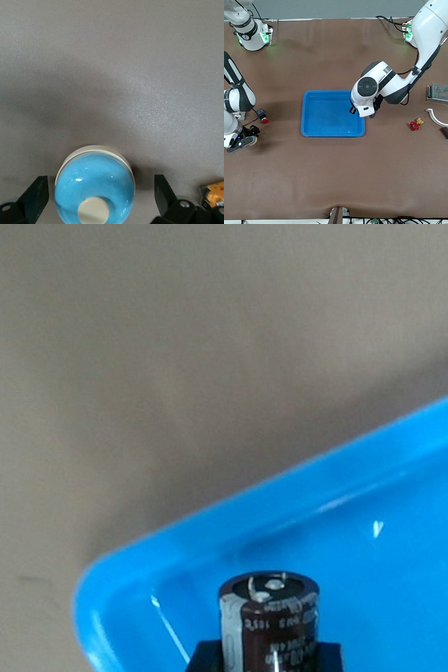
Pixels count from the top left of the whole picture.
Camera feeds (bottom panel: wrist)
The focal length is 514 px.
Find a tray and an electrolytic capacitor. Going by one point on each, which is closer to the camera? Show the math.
Tray: pixel (429, 516), depth ≈ 20.3 cm
Electrolytic capacitor: pixel (269, 660), depth ≈ 14.3 cm
Comparison: 14.3 < 20.3
Answer: electrolytic capacitor
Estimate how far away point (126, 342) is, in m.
0.21
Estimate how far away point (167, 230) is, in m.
0.20
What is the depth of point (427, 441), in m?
0.17
